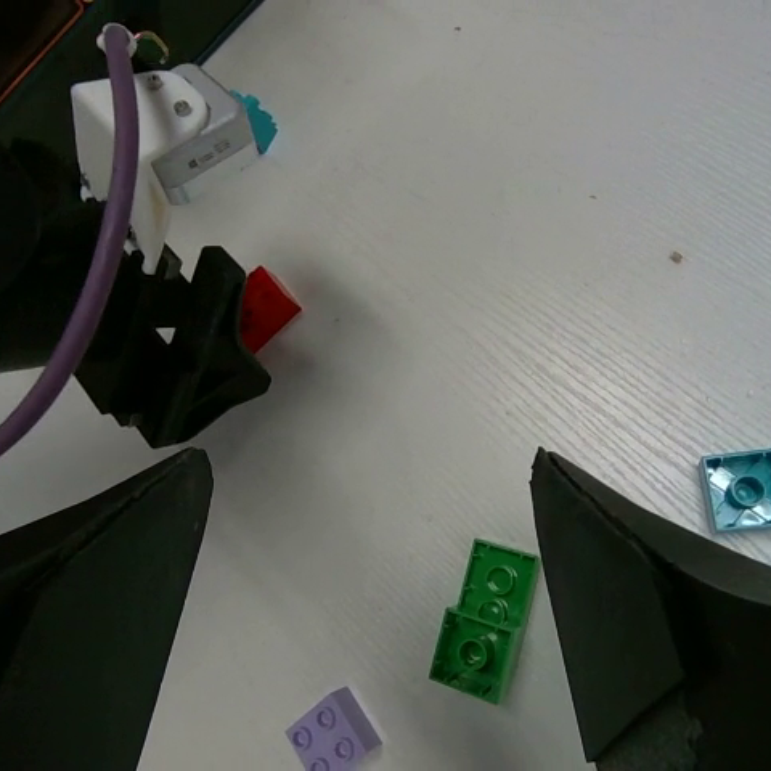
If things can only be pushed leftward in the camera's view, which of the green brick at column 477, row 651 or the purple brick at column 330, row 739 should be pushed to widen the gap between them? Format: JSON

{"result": "the purple brick"}

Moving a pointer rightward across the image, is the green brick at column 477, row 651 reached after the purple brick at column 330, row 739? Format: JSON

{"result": "yes"}

